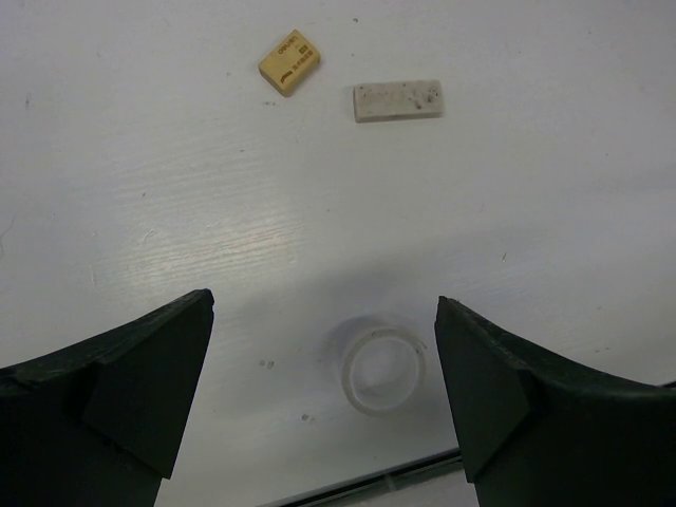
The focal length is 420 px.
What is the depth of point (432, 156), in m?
0.263
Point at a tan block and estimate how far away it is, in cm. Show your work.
Position in the image: (288, 61)
Edge pixels: (270, 82), (309, 43)
Size in pixels = √((309 - 270)² + (82 - 43)²) = 55 px
Actual size ≈ 3.4 cm
Depth = focal length · actual size / size in pixels = 420 · 3.4 / 55 = 26.0 cm
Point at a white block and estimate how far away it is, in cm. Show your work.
Position in the image: (397, 100)
Edge pixels: (353, 104), (441, 98)
Size in pixels = √((441 - 353)² + (104 - 98)²) = 88 px
Actual size ≈ 5.5 cm
Depth = focal length · actual size / size in pixels = 420 · 5.5 / 88 = 26.2 cm
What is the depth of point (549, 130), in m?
0.270
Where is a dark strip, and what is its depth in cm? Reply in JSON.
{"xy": [370, 486], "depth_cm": 25.4}
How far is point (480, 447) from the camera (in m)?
0.100
